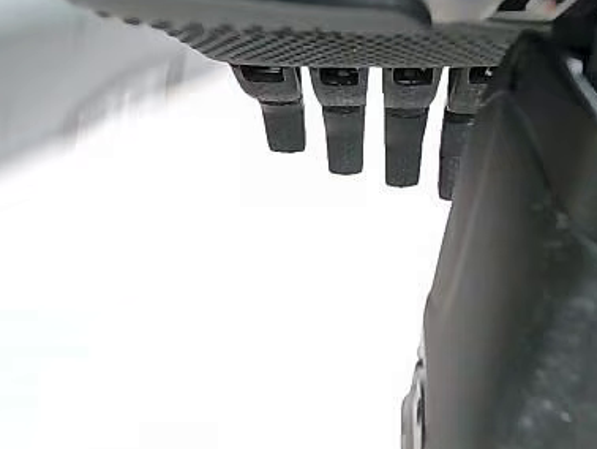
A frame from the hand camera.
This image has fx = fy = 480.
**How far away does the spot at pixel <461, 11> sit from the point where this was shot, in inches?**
Depth: 2.4 inches.

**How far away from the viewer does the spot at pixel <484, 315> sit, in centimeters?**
Approximately 7.0 centimeters.

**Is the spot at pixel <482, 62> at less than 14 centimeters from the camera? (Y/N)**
Y

